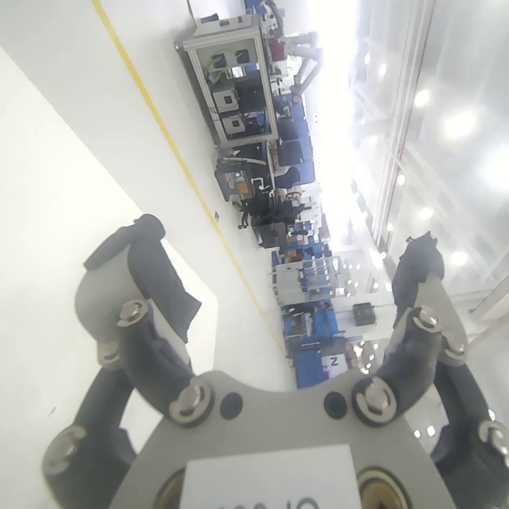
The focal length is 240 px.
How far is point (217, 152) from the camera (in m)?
3.334
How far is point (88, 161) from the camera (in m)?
0.441
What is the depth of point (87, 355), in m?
0.384
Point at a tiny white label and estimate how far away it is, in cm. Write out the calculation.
Position in the image: (309, 484)
Edge pixels: (184, 483), (356, 483)
Size in pixels = 356 - 184 = 172 px
Physical size ≈ 3.4 cm
Distance from the camera = focal length × physical size / size in pixels = 240 × 3.4 / 172 = 4.7 cm
